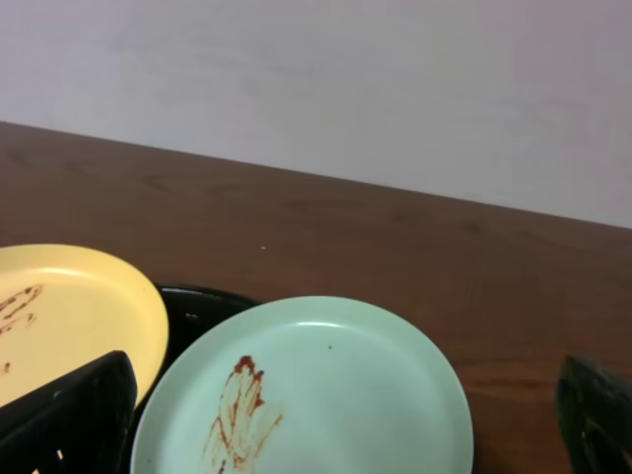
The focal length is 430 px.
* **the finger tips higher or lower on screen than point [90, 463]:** higher
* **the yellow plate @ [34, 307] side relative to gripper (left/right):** left
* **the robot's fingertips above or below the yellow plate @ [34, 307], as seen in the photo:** below
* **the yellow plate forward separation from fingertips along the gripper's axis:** 17.4 centimetres
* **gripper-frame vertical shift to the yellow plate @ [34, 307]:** 9.7 centimetres down
